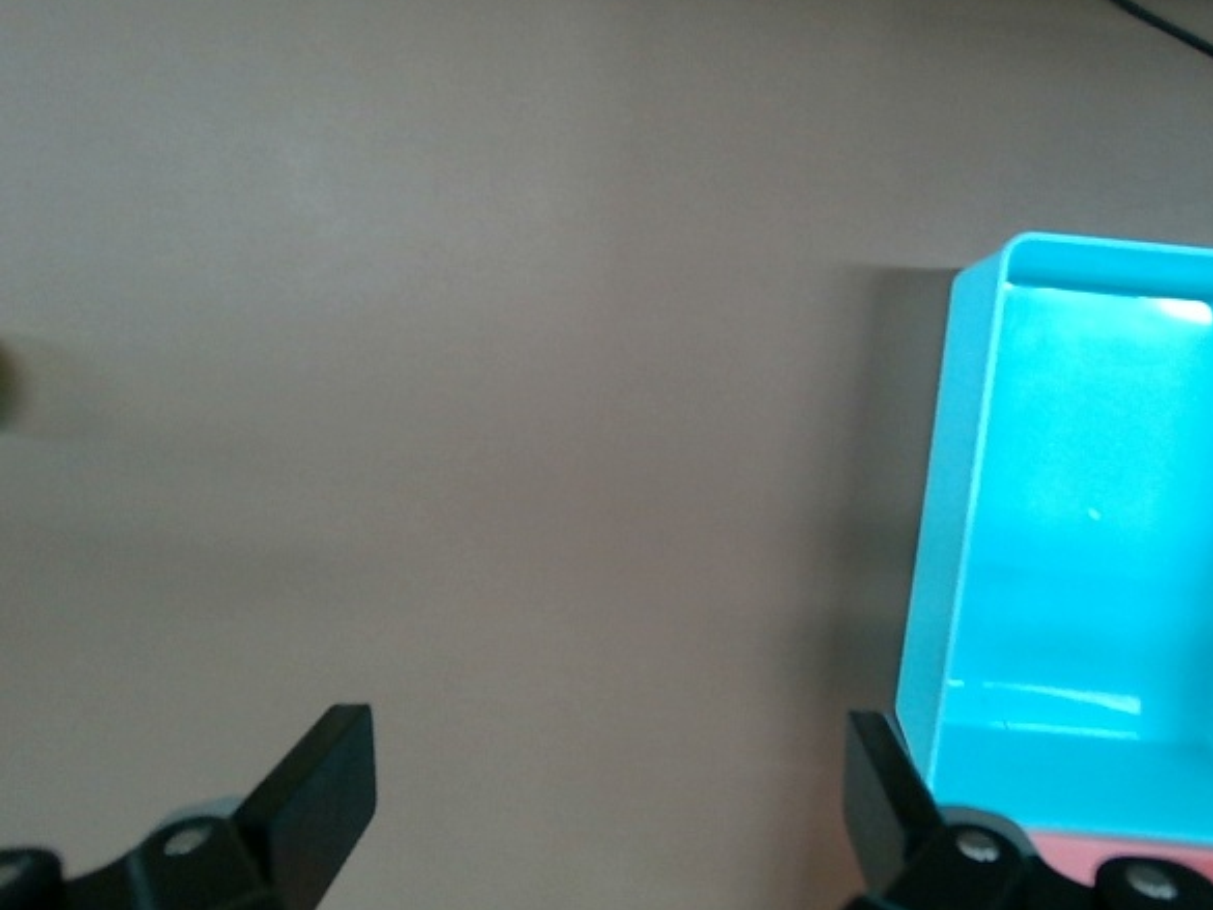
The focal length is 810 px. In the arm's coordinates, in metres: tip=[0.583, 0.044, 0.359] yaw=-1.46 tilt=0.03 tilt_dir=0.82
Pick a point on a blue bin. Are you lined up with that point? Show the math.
Blue bin: pixel (936, 560)
Going straight down, the gripper lands at: (657, 475)
Error right in the picture ≈ 0.167 m
Error up in the picture ≈ -0.047 m
Picture right, in the arm's axes = (cos(yaw), sin(yaw)) = (cos(-1.46), sin(-1.46)) = (0.111, -0.994)
Picture up, in the arm's axes = (-sin(yaw), cos(yaw)) = (0.994, 0.111)
Move = error right × picture right + error up × picture up = 0.167 × (0.111, -0.994) + (-0.047) × (0.994, 0.111) = (-0.028, -0.171) m
New position = tip + move = (0.583, 0.044) + (-0.028, -0.171) = (0.555, -0.127) m
Distance to move = √((-0.028)² + (-0.171)²) = 0.173 m
Lined up (within 0.02 m)? 0.173 ≥ 0.02, so no
